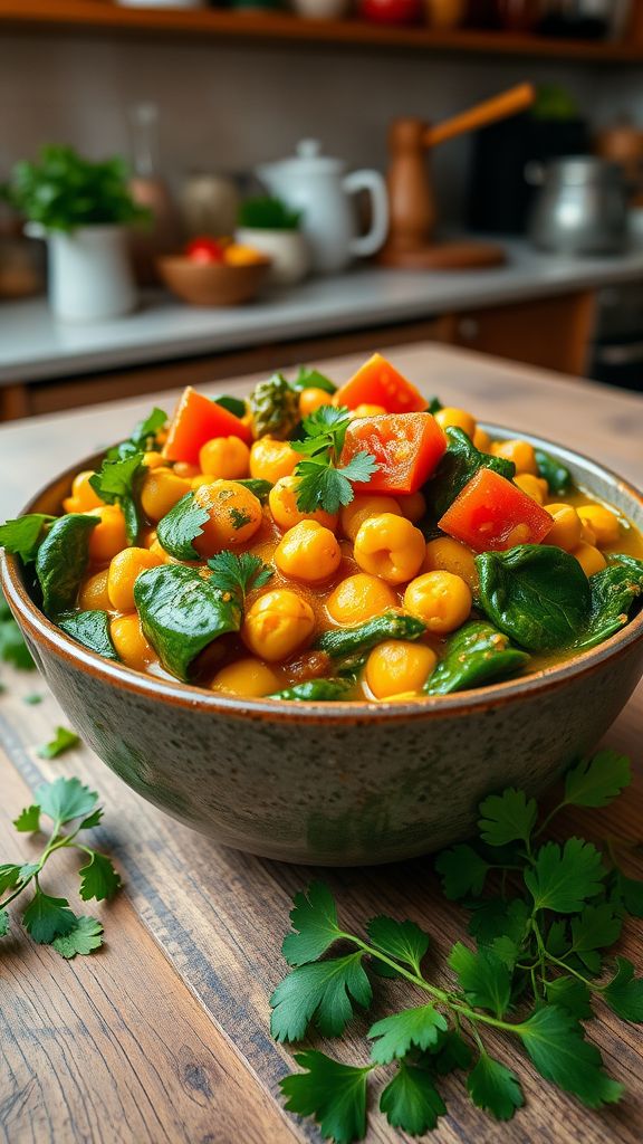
Operator: Let's figure out how wide the white vase at (88, 273) is.
Robot: 11 cm
Operator: Compute the real length of the wooden bowl at (212, 280).
Robot: 13 cm
Operator: please estimate depth for the white vase at (88, 273)
Robot: 172 cm
Operator: Would a 40 cm slot accommodate the white teapot widthwise? (Y/N)
Robot: Y
